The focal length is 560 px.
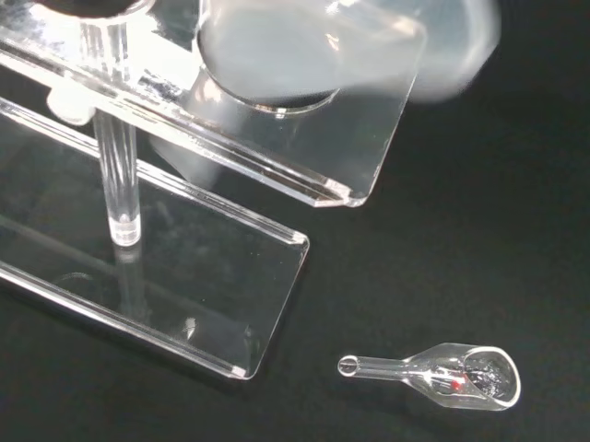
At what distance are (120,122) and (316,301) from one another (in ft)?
0.548

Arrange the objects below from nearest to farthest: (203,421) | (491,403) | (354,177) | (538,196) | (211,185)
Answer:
(354,177) < (203,421) < (491,403) < (211,185) < (538,196)

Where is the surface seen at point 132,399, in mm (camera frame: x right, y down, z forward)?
(-85, 91, 292)

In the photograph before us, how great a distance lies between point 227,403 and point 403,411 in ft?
0.327

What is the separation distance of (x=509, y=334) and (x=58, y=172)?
11.60 inches

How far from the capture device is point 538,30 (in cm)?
50.3

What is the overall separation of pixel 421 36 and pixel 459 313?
0.711ft

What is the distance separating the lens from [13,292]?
0.993ft

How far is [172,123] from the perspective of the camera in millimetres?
158

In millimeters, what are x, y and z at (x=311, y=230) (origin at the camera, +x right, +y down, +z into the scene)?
(9, 6, 360)

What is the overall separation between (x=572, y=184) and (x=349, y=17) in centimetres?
31.2

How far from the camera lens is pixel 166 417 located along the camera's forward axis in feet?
0.957

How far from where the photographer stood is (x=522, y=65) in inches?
18.78

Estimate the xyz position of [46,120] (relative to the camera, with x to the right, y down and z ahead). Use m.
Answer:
(-0.156, -0.063, 0.353)

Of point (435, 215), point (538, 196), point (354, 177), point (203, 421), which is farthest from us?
point (538, 196)

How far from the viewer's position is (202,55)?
0.549ft

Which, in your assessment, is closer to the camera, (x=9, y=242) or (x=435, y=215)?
(x=9, y=242)

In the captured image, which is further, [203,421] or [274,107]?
[203,421]

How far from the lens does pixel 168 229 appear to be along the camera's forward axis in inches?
13.26

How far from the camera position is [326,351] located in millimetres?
326

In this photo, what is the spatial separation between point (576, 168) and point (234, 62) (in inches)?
14.03

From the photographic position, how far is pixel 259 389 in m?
0.308

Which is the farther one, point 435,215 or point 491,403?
point 435,215
